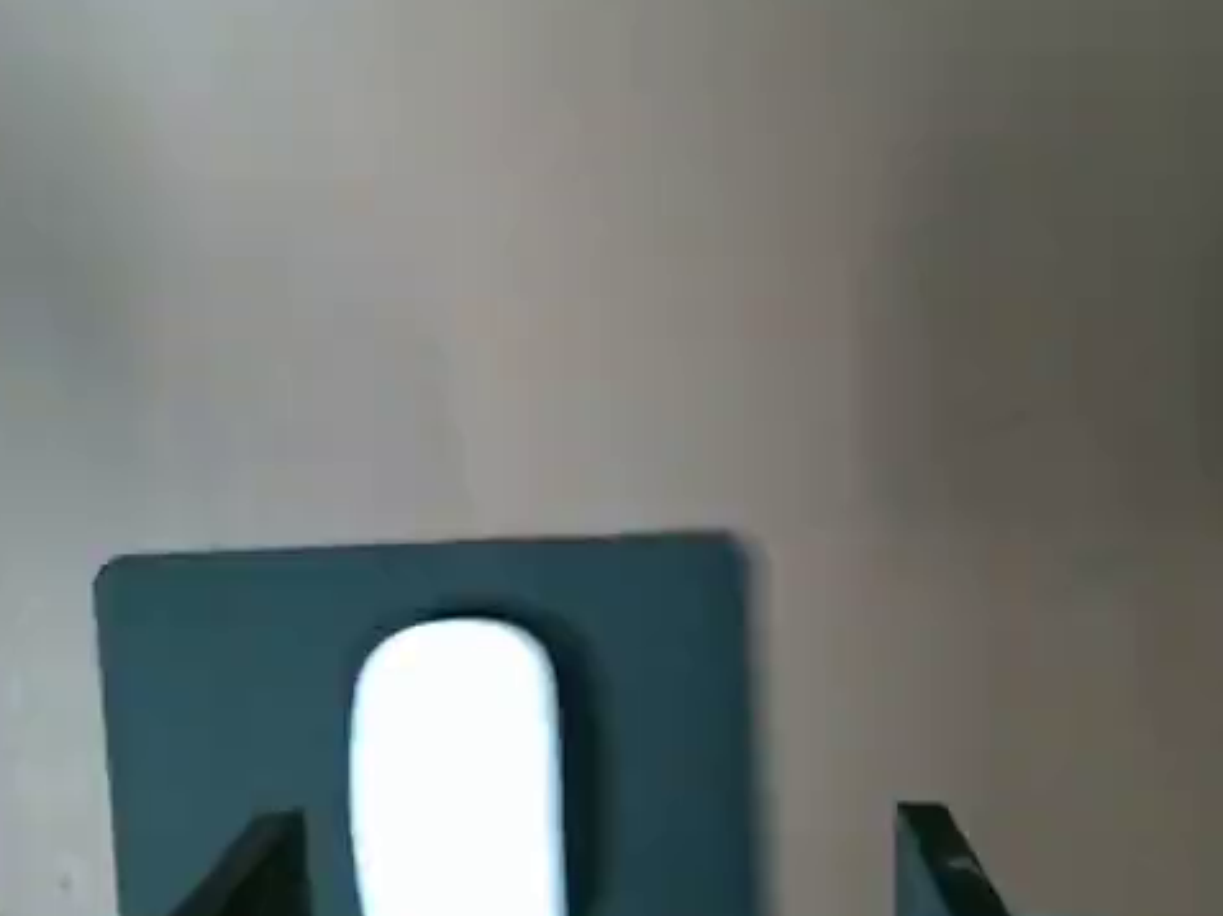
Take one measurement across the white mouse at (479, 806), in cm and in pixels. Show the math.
Actual size ≈ 6.4 cm
Edge pixels: (349, 811), (559, 803)
Size in the image = √((559 − 349)² + (811 − 803)²) = 210 px
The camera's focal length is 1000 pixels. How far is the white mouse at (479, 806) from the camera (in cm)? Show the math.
Distance = focal length × actual size / size in the image = 1000 × 6.4 / 210 = 30.5 cm
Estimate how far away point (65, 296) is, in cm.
31.2
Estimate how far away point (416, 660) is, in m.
0.29
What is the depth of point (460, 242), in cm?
30.1
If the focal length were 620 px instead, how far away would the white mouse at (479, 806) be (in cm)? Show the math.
Distance = focal length × actual size / size in the image = 620 × 6.4 / 210 = 18.9 cm
